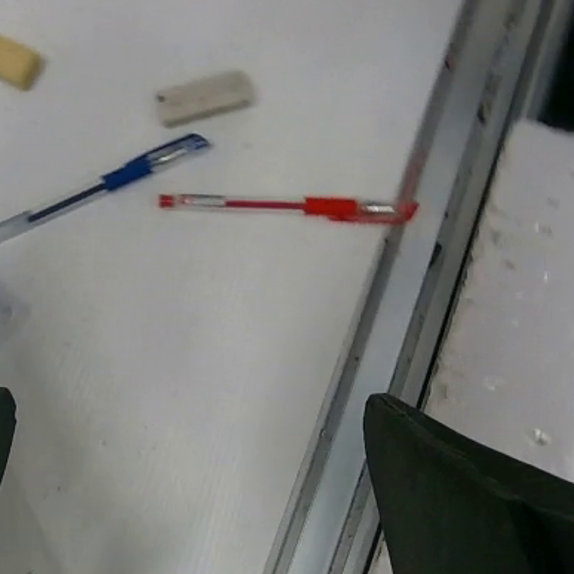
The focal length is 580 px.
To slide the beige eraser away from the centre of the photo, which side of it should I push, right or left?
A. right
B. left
A.
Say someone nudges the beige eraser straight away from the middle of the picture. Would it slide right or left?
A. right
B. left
B.
